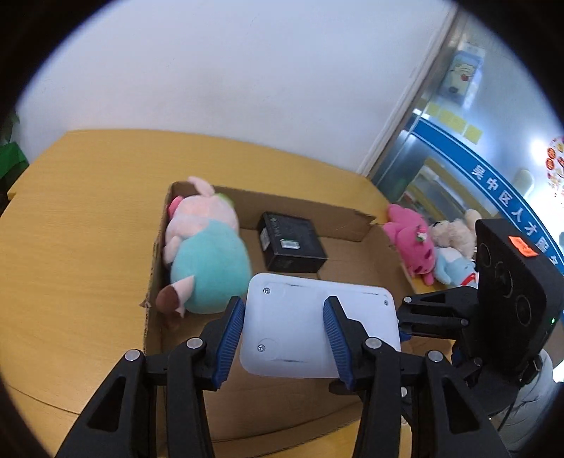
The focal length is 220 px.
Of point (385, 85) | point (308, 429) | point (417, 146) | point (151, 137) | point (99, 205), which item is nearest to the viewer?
point (308, 429)

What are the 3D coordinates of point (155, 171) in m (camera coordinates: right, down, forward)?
(-0.291, -0.166, 0.410)

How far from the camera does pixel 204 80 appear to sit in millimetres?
501

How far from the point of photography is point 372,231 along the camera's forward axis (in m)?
0.480

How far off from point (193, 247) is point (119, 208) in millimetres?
237

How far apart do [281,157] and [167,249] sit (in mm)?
620

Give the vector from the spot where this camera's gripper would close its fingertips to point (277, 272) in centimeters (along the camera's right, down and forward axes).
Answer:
(-0.9, 1.0, 21.3)

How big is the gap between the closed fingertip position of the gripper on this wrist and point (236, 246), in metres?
0.116

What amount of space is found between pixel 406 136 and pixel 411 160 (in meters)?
0.124

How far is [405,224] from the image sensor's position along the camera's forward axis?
1.853 feet

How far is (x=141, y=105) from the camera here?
0.478m

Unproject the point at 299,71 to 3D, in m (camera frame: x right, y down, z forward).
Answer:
(0.055, -0.584, 0.557)

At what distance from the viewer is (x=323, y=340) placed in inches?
4.48

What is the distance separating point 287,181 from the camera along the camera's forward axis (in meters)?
0.602

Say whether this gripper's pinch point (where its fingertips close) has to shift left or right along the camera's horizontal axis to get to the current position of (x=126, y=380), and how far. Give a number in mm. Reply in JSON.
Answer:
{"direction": "left", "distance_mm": 55}

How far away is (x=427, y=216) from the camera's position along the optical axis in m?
0.780

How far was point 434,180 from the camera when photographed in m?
0.735

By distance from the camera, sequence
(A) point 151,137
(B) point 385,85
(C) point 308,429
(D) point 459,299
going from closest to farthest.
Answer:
1. (D) point 459,299
2. (C) point 308,429
3. (A) point 151,137
4. (B) point 385,85

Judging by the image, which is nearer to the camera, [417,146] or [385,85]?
[385,85]

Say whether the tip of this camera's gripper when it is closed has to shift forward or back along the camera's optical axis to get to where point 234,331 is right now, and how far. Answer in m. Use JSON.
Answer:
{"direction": "back", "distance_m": 0.034}

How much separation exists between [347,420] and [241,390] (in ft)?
0.481

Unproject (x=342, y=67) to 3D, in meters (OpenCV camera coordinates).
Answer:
(0.213, -0.638, 0.566)

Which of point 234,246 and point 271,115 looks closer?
point 234,246

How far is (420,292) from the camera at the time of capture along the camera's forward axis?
484 millimetres

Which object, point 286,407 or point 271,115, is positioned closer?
point 286,407

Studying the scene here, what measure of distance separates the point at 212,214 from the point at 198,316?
0.409ft

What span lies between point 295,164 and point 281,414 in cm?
71.5
